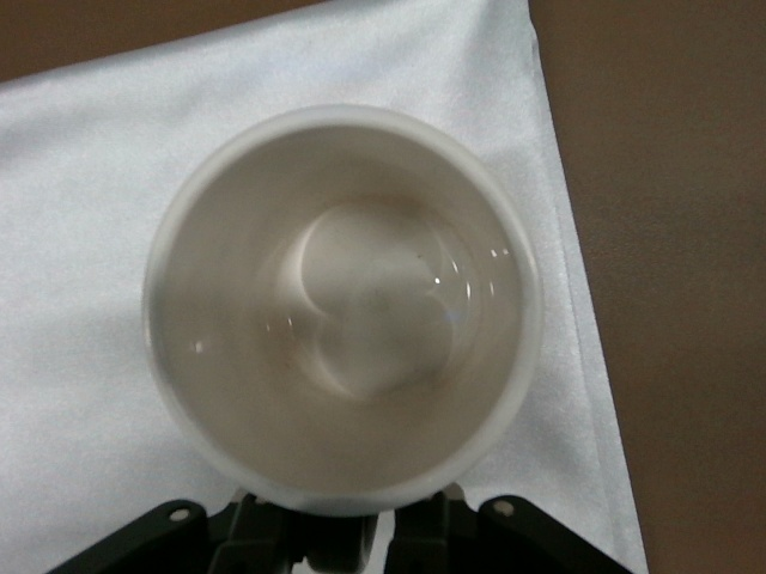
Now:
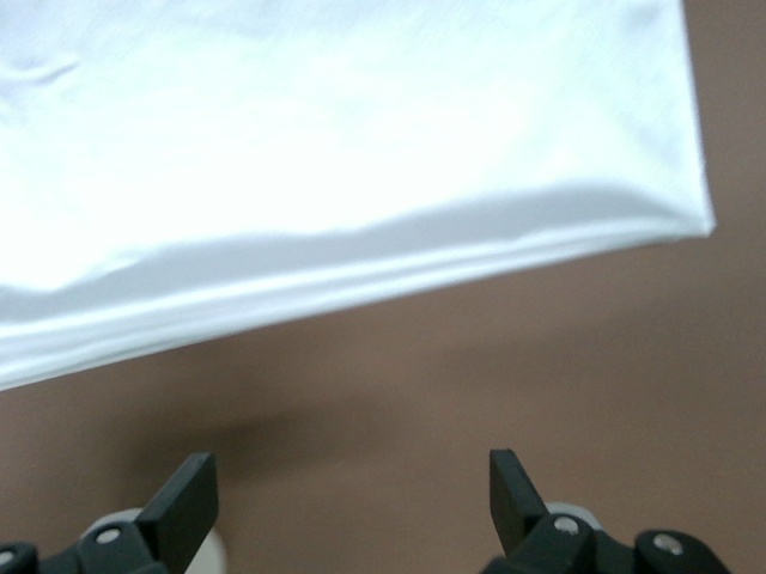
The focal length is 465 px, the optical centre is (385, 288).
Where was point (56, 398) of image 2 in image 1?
out of view
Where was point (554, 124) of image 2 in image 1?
out of view
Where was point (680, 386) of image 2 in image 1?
out of view
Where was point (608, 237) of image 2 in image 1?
out of view
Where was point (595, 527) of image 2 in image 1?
on the gripper
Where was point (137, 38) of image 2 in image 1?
out of view
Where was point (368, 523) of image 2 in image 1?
out of view
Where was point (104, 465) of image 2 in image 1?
out of view
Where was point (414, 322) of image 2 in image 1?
out of view
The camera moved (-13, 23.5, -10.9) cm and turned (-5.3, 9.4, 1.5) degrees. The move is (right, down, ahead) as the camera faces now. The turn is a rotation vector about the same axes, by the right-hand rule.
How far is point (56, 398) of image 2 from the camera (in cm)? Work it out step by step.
Same point in image 1: out of view, so can't triangulate
Depth by eye ≈ 30.3 cm
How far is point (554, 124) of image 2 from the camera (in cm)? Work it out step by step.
Same point in image 1: out of view, so can't triangulate
Depth by eye ≈ 30.4 cm
